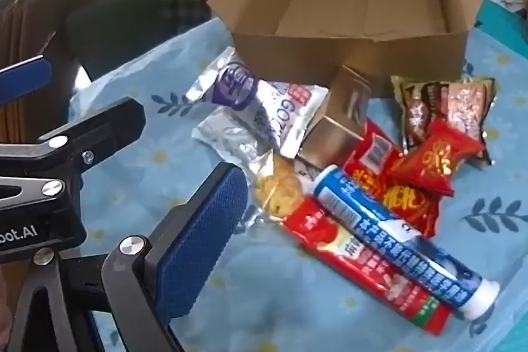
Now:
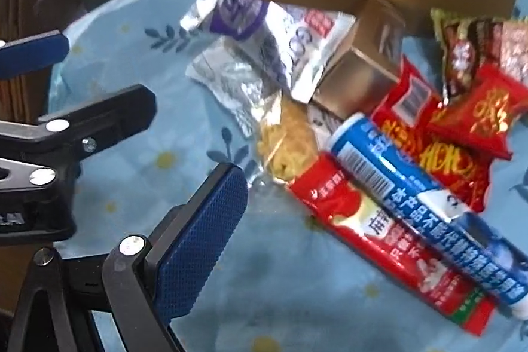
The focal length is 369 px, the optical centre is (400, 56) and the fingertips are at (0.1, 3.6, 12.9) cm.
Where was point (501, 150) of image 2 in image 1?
[446, 189]
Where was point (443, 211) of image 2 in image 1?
[399, 235]
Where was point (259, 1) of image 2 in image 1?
[251, 79]
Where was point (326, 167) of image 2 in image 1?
[310, 207]
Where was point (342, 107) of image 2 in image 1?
[320, 160]
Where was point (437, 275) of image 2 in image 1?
[400, 286]
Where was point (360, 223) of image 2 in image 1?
[338, 248]
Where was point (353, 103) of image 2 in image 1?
[329, 157]
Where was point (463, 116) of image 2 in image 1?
[414, 164]
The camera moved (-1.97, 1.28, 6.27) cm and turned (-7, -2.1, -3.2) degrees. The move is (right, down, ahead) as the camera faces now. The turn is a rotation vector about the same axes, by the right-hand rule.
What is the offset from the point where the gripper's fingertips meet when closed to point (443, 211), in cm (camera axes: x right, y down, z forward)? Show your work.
Same point in image 1: (399, 235)
Lens distortion: too large to triangulate
Depth ~ 16.7 cm
Right of the camera ~ 2.1 cm
Down from the camera ~ 7.5 cm
Offset = (right, down, depth) - fingertips = (2.1, 7.5, 16.7) - (0.1, 3.6, 12.9) = (2.0, 3.9, 3.8) cm
Would closing now pinch that exact spot? no
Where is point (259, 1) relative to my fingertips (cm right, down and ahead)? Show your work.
Same point in image 1: (251, 79)
Lens distortion: too large to triangulate
Depth ~ 22.5 cm
Right of the camera ~ -9.1 cm
Down from the camera ~ -3.6 cm
Offset = (right, down, depth) - fingertips = (-9.1, -3.6, 22.5) - (0.1, 3.6, 12.9) = (-9.2, -7.2, 9.6) cm
Would closing now pinch that exact spot? no
